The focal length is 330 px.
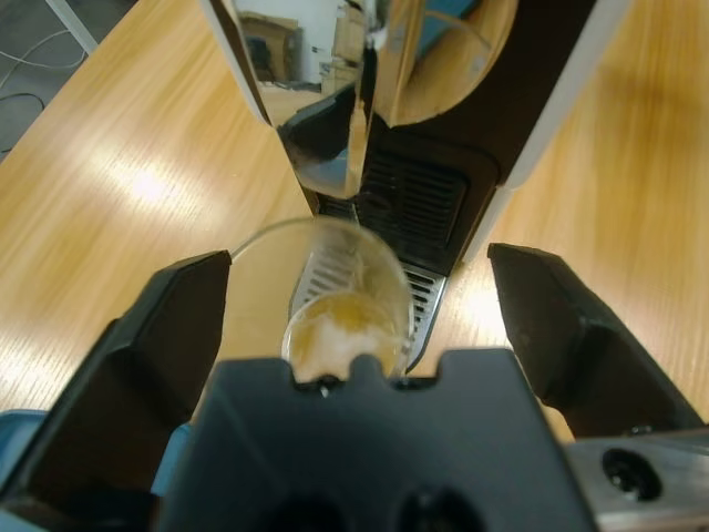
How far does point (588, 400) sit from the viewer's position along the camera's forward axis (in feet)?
0.249

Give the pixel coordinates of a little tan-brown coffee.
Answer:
[338, 329]

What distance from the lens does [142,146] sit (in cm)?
27.7

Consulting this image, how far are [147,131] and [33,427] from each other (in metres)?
0.239

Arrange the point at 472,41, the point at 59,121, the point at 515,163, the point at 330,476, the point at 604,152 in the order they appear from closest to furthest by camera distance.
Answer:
the point at 330,476
the point at 472,41
the point at 515,163
the point at 604,152
the point at 59,121

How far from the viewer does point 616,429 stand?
6.8cm

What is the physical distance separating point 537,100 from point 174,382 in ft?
0.362

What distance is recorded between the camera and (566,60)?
0.068 metres

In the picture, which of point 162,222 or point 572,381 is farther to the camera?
point 162,222

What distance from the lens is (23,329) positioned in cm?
23.1

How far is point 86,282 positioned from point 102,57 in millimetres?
244

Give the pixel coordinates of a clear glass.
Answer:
(332, 289)

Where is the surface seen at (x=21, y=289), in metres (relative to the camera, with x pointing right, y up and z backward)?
(-0.256, -0.002, -0.241)

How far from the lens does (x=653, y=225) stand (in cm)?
22.0

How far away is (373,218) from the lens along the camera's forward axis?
0.162 metres

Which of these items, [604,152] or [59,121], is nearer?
[604,152]

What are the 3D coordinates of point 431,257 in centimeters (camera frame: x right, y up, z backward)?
(3.8, 1.6, -17.9)

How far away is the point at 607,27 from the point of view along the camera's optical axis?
0.060 meters

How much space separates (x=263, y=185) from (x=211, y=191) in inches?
1.63
